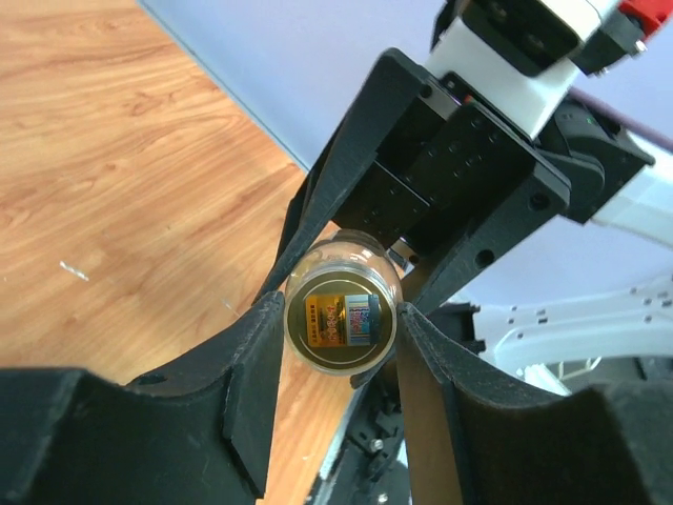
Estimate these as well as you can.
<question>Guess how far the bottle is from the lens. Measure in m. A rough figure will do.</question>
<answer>0.14 m</answer>
